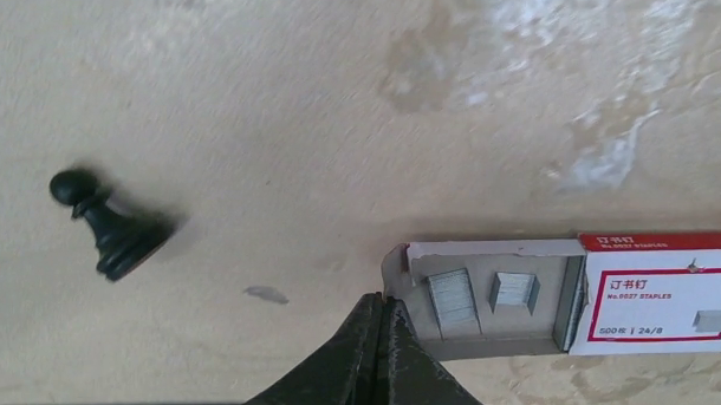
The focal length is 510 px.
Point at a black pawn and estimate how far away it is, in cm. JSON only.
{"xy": [129, 236], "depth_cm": 14.2}
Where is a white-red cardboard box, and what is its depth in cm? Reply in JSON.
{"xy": [689, 292], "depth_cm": 14.9}
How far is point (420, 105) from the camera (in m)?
0.134
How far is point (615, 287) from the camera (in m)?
0.148
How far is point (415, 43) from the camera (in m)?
0.125
